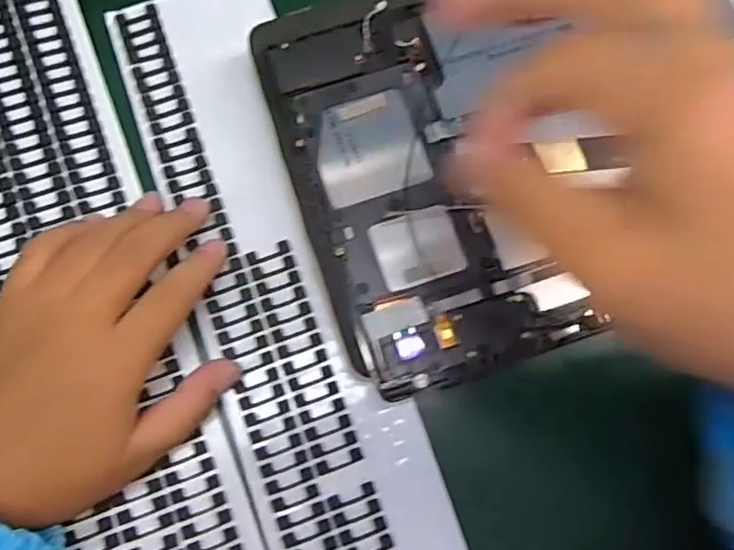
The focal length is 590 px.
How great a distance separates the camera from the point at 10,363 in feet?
0.634

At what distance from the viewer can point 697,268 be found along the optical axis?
0.125m

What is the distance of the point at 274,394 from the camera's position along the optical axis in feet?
0.774

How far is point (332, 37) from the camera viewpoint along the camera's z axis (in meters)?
0.246

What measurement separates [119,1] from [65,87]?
4.7cm

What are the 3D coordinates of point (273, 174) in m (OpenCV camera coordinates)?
(-0.041, -0.043, 0.256)

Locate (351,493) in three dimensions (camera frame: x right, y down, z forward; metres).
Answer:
(-0.007, 0.087, 0.229)

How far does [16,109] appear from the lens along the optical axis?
0.253m

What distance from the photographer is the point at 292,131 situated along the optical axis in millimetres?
238

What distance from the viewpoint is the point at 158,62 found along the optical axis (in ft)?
0.872

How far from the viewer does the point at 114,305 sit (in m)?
0.206

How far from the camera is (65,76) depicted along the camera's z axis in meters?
0.261

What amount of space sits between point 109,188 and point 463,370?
0.540 ft

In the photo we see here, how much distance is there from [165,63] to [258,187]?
0.237 ft

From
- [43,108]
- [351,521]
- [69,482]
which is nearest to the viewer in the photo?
[69,482]

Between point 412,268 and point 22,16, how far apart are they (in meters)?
0.207

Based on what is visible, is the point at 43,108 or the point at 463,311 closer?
the point at 463,311

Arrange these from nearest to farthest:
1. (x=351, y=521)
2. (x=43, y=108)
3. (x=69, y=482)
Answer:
(x=69, y=482) → (x=351, y=521) → (x=43, y=108)

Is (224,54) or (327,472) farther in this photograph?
(224,54)

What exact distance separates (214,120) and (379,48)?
0.252 ft

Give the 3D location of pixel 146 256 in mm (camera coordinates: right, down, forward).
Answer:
(-84, -7, 220)

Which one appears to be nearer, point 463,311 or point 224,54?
point 463,311

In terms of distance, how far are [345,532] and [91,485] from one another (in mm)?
95
